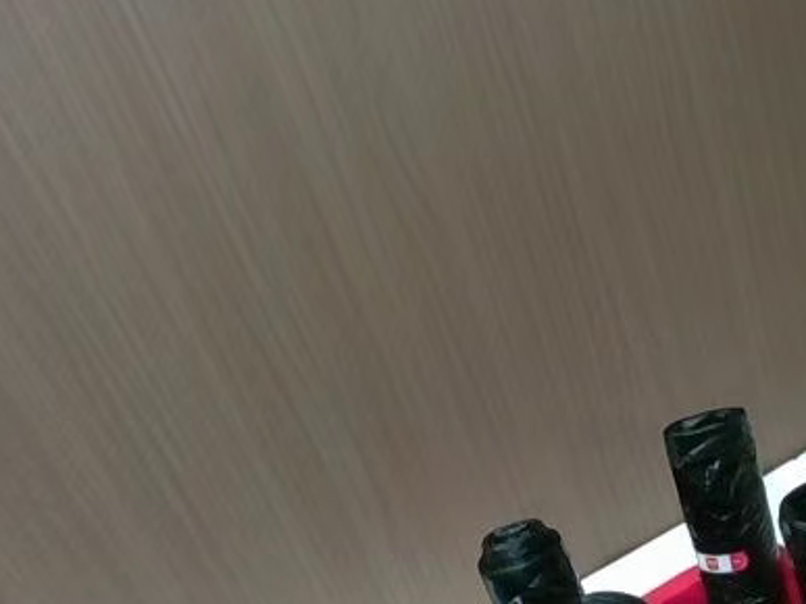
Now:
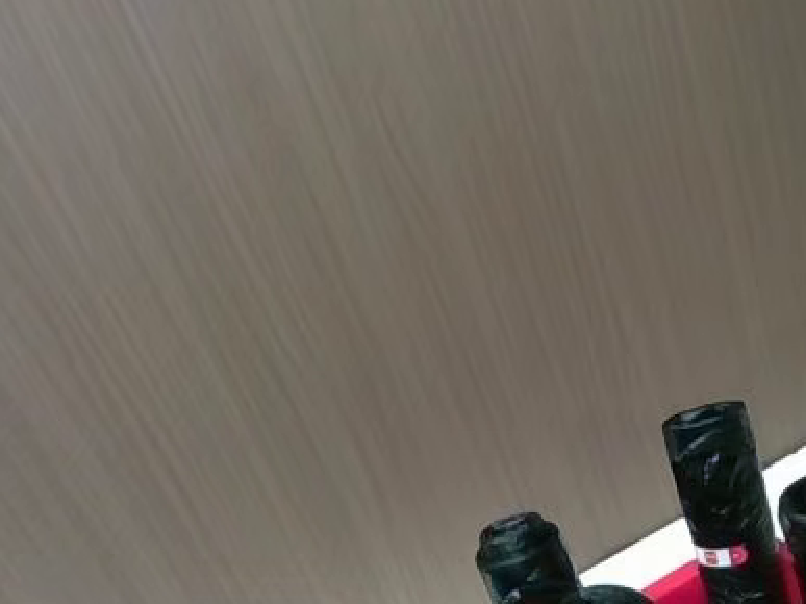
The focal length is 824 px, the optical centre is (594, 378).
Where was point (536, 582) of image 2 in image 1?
[538, 588]
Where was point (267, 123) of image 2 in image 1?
[270, 130]
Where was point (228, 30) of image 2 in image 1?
[231, 37]
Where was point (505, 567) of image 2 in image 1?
[507, 573]
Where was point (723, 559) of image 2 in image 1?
[724, 565]
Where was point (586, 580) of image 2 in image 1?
[588, 586]
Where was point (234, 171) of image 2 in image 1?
[237, 178]
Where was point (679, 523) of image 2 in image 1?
[681, 529]
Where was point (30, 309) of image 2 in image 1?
[34, 315]
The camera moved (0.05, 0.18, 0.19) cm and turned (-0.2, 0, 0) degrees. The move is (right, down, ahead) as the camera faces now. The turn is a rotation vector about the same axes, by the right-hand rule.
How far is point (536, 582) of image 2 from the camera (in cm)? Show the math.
Match in image 1: (538, 588)
Lens distortion: small
With the camera's turn undone = (538, 588) rotated by (0.2, 0, 0) degrees = (538, 585)
Parallax in y = 585 - 582 = 3 px, too small to triangulate
Depth ≈ 37.4 cm
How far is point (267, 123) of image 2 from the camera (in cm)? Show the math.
Match in image 1: (270, 130)
Lens distortion: small
With the camera's turn undone = (270, 130) rotated by (0.2, 0, 0) degrees = (270, 127)
Parallax in y = 127 - 123 = 4 px, too small to triangulate
Depth ≈ 48.1 cm
